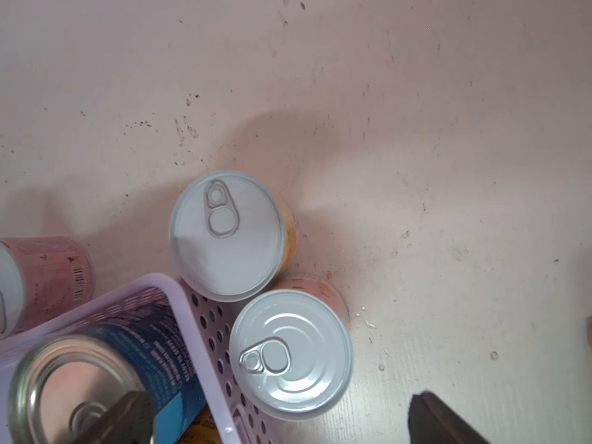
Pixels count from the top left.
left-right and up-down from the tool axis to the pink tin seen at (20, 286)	Left 20.3 centimetres, then down 3.2 centimetres.
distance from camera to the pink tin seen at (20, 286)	21.4 centimetres.
